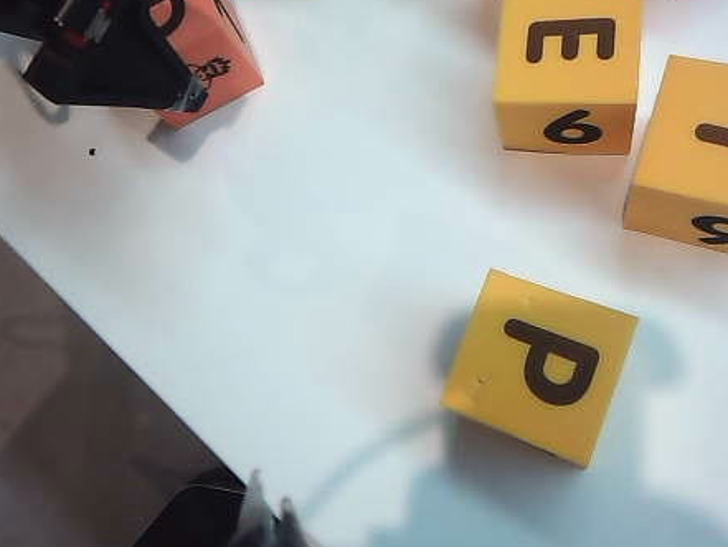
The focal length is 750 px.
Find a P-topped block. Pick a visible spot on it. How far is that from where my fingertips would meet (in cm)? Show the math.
Where the fingertips would meet: pixel (272, 529), depth: about 9.6 cm
P-topped block: pixel (540, 359), depth: about 24.7 cm
Forward = object depth - fingertip depth = 24.7 - 9.6 = 15.1 cm
Right of the fingertips: about 7.4 cm
Down from the fingertips: about 0.3 cm
Distance = sqrt(forward^2 + right^2 + down^2) = sqrt(15.1^2 + 7.4^2 + 0.3^2) = 16.8 cm
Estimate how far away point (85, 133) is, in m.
0.390
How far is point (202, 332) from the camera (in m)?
0.338
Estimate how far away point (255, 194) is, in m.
0.352
